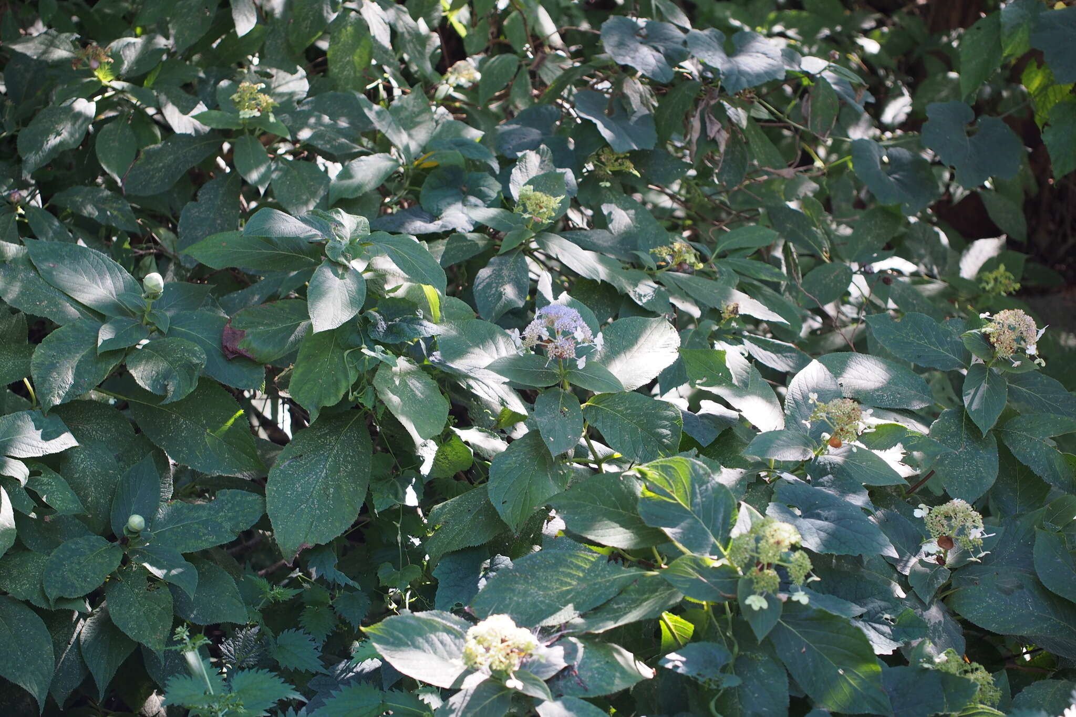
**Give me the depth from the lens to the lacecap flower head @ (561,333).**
45.4 in.

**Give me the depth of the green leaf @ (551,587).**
40.9 in.

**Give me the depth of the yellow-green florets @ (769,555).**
38.0 in.

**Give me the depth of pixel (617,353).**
48.1 in.

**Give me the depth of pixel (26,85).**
63.4 in.

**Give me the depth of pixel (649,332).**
48.9 in.

